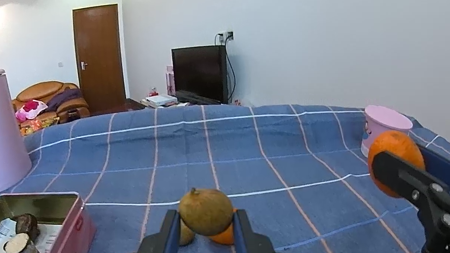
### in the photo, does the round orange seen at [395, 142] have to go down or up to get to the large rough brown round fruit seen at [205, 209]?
down

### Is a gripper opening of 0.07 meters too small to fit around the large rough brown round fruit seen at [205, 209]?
no

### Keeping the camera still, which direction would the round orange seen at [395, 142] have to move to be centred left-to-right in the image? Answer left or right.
left

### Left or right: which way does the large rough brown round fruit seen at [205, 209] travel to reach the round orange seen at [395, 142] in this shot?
right

